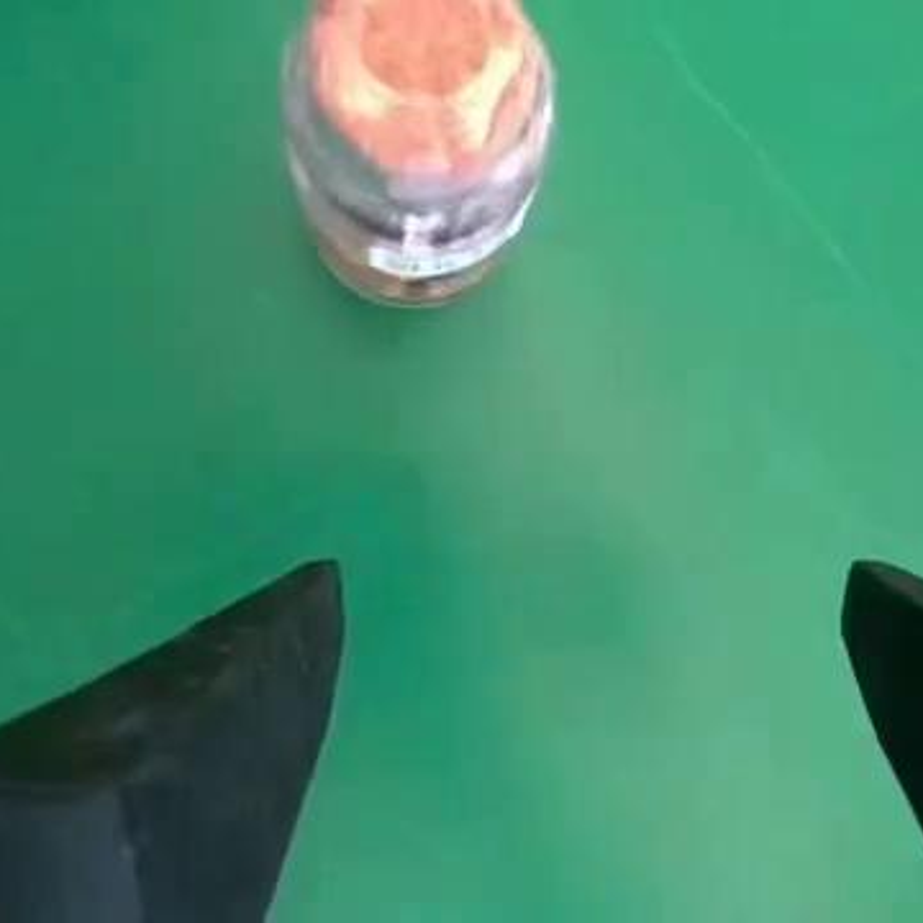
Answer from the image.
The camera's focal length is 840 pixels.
<question>Must the jaws be moved left so they line up with the small spice jar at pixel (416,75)?</question>
<answer>yes</answer>
<question>How far in front of the tool tip does the small spice jar sit along the gripper's axis, ignoring sideways offset? In cm, please. Number only.</question>
<answer>2.1</answer>
<question>Seen from my wrist camera, is the small spice jar above or below my line, and how far? In cm, please. Number only. Positive means down.</question>
<answer>-6.4</answer>
